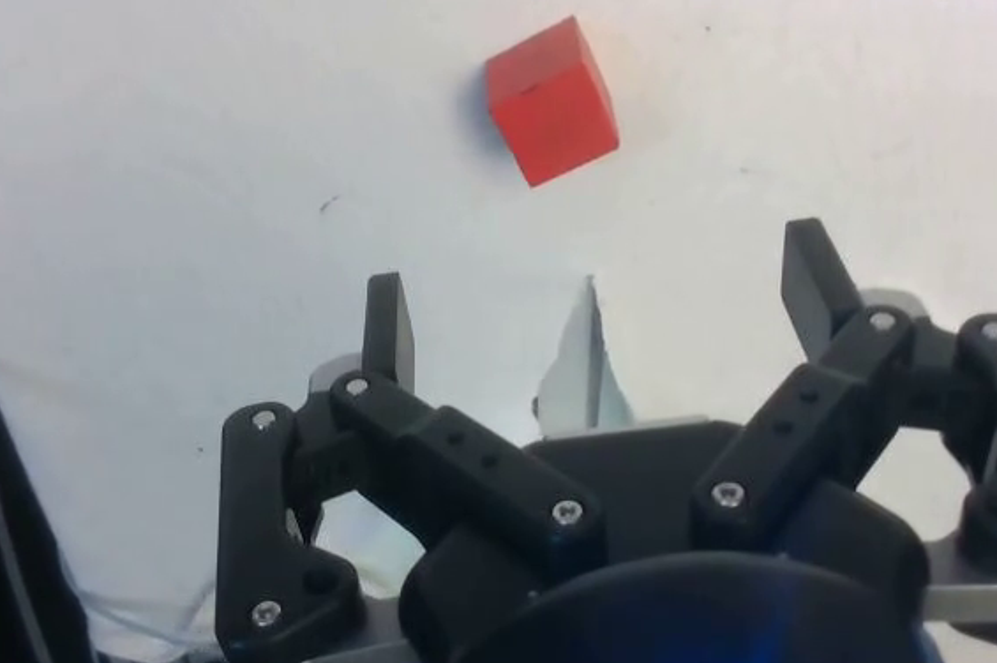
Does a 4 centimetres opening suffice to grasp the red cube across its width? No
